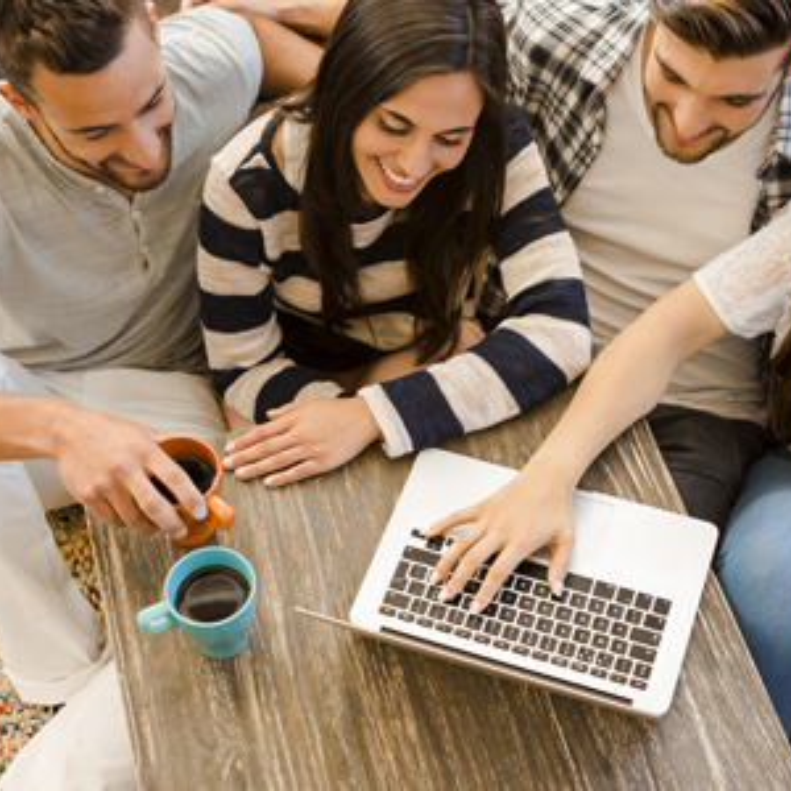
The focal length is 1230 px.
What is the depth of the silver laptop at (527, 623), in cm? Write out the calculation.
Endpoints: (297, 607), (667, 712)
Actual size ≈ 35.0 cm
Size in the image = √((667 − 297)² + (712 − 607)²) = 385 px
Distance = focal length × actual size ÷ size in the image = 1230 × 35.0 ÷ 385 = 111.8 cm
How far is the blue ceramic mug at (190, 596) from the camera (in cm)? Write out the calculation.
Endpoints: (140, 610), (244, 649)
Actual size ≈ 9.9 cm
Size in the image = √((244 − 140)² + (649 − 610)²) = 111 px
Distance = focal length × actual size ÷ size in the image = 1230 × 9.9 ÷ 111 = 109.7 cm
